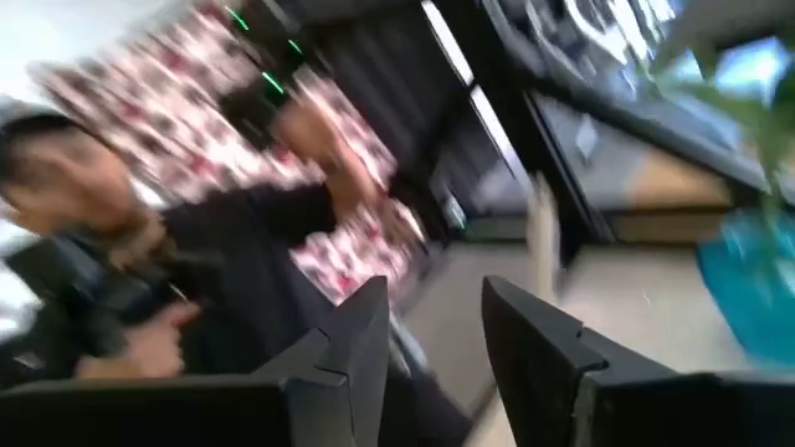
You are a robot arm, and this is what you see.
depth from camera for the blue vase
24.5 centimetres.
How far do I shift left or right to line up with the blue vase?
Right by 20.1 centimetres.
